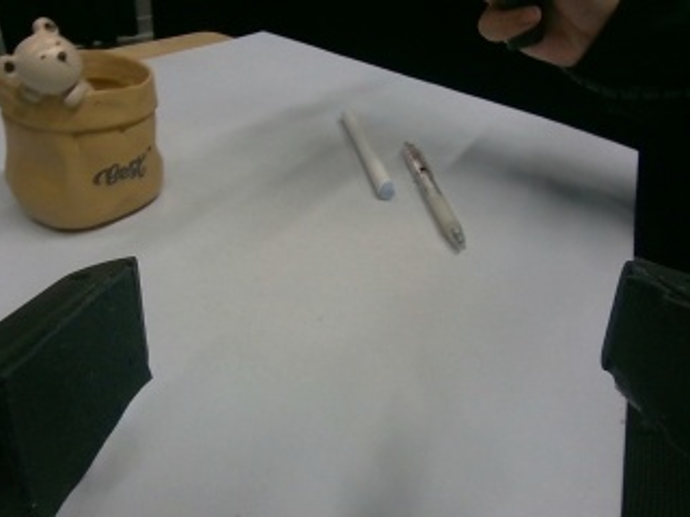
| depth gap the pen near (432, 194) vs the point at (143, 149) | 3.3 inches |
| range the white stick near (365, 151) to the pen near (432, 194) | 2.7 inches |
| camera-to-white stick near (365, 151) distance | 14.9 inches |
